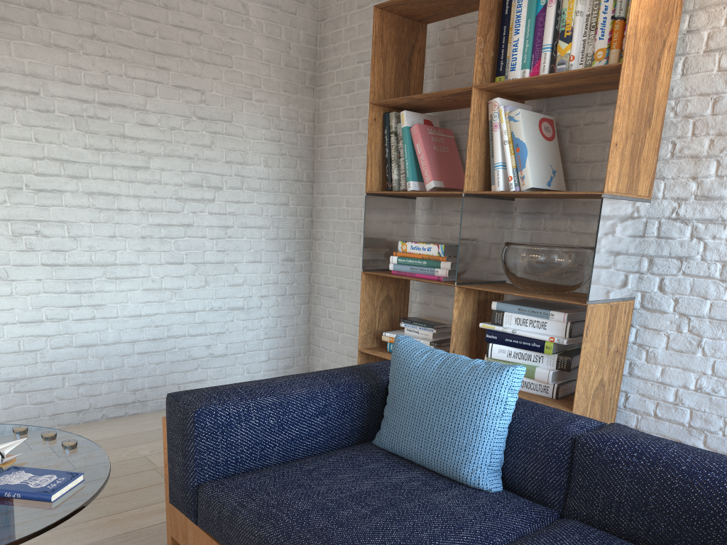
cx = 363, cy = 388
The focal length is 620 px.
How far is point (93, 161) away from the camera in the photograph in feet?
10.6

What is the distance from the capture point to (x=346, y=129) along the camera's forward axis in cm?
384

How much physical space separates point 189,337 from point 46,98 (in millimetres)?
1438

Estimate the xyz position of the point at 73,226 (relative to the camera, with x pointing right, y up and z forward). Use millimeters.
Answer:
(-1519, 848, 3243)

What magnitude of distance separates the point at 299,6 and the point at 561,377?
9.34 ft

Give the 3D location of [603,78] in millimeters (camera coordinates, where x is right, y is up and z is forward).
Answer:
(895, 1152, 2304)

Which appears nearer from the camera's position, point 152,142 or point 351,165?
point 152,142

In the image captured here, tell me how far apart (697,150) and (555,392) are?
1.06m

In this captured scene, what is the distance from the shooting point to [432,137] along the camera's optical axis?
3018mm

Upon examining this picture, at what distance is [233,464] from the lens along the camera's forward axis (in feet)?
6.46

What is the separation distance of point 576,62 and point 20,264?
272 centimetres

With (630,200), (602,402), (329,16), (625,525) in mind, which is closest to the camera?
(625,525)

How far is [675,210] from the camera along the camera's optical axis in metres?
2.44

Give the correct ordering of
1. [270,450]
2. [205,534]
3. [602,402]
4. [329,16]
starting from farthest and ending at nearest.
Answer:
[329,16]
[602,402]
[270,450]
[205,534]

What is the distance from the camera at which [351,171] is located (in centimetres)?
386

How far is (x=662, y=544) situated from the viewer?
1.61 m

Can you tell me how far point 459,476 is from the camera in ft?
6.24

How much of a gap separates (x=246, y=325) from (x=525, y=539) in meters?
2.81

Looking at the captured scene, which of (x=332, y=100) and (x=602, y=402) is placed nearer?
(x=602, y=402)

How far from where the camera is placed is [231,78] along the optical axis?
142 inches

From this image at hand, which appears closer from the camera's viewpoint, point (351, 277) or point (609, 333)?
point (609, 333)

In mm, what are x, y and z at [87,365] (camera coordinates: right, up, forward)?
(-1539, 127, 3453)

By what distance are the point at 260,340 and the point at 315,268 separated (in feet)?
2.08
